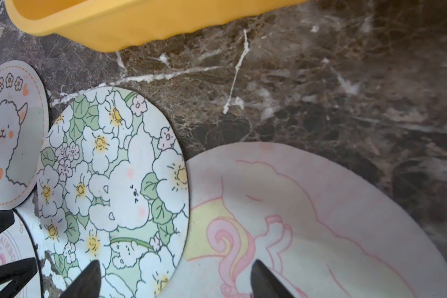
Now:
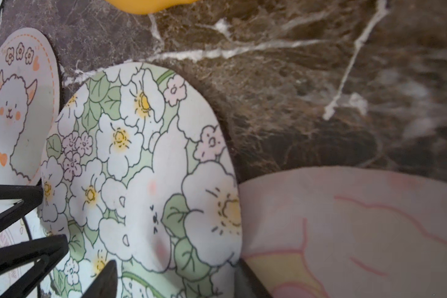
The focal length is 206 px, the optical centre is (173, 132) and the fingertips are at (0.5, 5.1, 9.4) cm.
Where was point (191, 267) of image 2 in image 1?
[162, 215]
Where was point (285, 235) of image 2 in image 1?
[212, 188]
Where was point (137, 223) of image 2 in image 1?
[119, 201]
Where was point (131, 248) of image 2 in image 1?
[116, 220]
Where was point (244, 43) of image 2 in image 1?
[177, 69]
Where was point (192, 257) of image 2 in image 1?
[162, 208]
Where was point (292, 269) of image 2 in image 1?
[217, 209]
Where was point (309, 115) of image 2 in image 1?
[215, 112]
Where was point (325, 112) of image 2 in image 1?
[224, 109]
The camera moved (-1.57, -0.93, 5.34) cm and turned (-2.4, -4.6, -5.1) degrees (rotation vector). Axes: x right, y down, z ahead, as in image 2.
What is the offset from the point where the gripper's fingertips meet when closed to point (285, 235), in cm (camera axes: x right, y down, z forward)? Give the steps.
In image 1: (212, 188)
Lens distortion: small
With the camera's turn undone = (212, 188) rotated by (2.4, 4.6, 5.1) degrees = (224, 184)
Parallax in x = 224 - 285 = -61 px
Pixels from centre = 224 - 173 = 51 px
Depth = (focal length * move right - pixels from centre * move ahead) / parallax = (206 * (-1.57) - 51 * 5.34) / (-61) = (-323.42 - 272.34) / (-61) = -595.76 / (-61) = 9.8 cm
Right of the camera: about 5.3 cm
Down from the camera: about 4.5 cm
Offset = (right, down, depth) - fingertips = (5.3, 4.5, 9.8) - (0.5, 5.1, 9.4) = (4.8, -0.6, 0.4) cm
If I closed now, would that point be between the fingertips? maybe
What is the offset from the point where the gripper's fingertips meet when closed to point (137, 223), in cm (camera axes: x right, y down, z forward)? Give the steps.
In image 1: (119, 201)
Lens distortion: small
With the camera's turn undone = (119, 201) rotated by (2.4, 4.6, 5.1) degrees = (132, 186)
Parallax in y = 186 - 223 = -37 px
Pixels from centre = 186 - 132 = 54 px
Depth = (focal length * move down - pixels from centre * move ahead) / parallax = (206 * (-0.93) - 54 * 5.34) / (-37) = (-191.58 - 288.36) / (-37) = -479.94 / (-37) = 13.0 cm
Right of the camera: about -2.3 cm
Down from the camera: about 5.4 cm
Offset = (right, down, depth) - fingertips = (-2.3, 5.4, 13.0) - (0.5, 5.1, 9.4) = (-2.8, 0.3, 3.6) cm
If I closed now, would that point be between the fingertips? no
